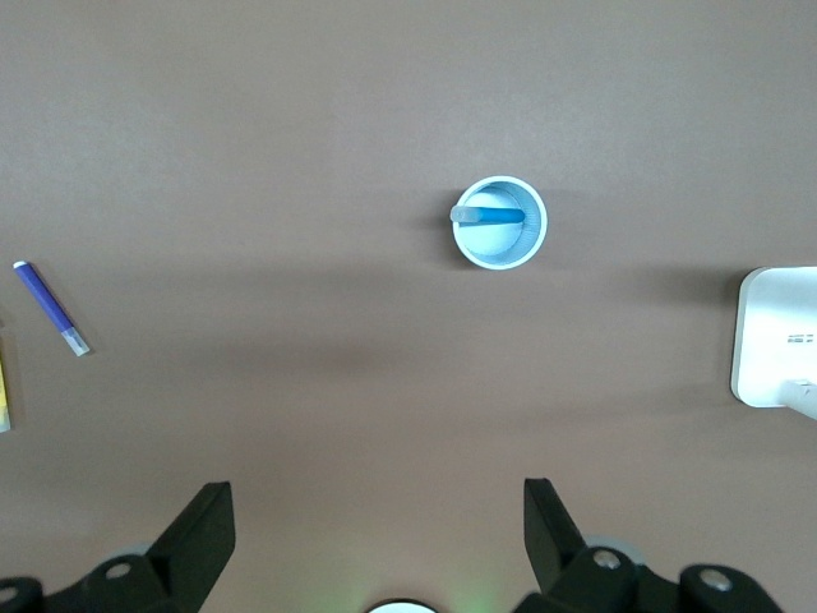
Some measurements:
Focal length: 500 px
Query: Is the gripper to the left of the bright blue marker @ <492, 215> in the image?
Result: Yes.
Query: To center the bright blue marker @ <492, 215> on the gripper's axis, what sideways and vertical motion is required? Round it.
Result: 10cm to the right, 12cm up.
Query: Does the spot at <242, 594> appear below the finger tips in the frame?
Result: Yes.
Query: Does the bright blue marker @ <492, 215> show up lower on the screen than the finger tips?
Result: No.
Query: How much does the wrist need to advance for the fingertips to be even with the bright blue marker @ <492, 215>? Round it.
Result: 39cm.
